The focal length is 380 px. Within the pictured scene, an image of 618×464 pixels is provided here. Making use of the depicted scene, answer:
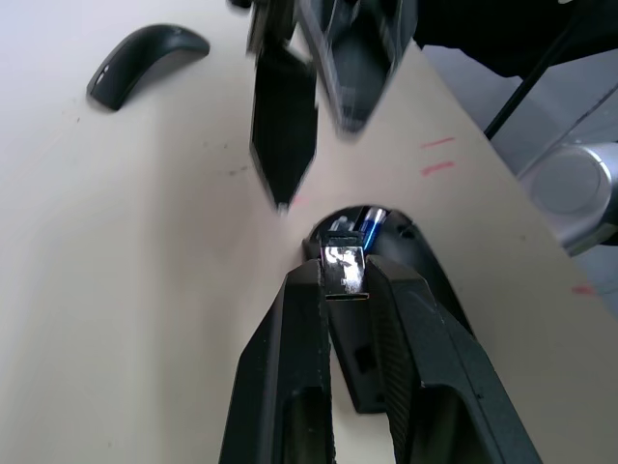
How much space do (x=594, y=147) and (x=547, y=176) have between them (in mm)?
45

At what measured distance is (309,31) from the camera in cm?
8.2

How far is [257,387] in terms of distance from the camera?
0.062 meters

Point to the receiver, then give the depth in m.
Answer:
(346, 270), 0.100 m

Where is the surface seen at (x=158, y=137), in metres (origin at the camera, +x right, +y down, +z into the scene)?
(-0.114, -0.073, 0.287)

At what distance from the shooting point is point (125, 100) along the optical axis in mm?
322

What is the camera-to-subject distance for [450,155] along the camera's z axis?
0.232 m

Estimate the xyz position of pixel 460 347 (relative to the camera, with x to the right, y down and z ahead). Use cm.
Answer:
(2.6, 2.0, 6.6)

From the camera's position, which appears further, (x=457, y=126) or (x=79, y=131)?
(x=79, y=131)

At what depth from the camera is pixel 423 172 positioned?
0.746 ft

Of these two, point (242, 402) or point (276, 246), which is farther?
point (276, 246)

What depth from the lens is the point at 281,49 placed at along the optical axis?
0.463 feet

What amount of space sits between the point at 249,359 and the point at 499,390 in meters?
0.042

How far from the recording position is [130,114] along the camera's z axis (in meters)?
0.311

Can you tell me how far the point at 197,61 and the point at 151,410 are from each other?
11.43 inches

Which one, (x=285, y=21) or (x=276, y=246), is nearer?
(x=285, y=21)

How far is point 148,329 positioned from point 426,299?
167mm

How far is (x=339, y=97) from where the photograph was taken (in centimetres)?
8.4
